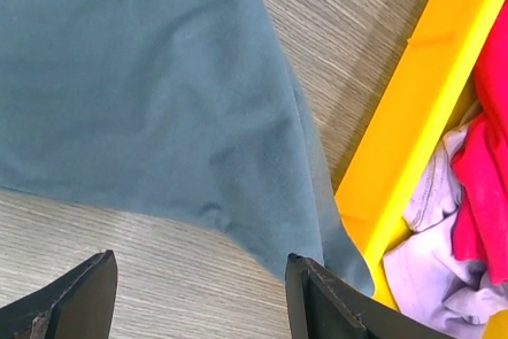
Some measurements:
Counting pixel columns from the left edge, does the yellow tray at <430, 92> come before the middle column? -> no
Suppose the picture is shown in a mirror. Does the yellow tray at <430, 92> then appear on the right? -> no
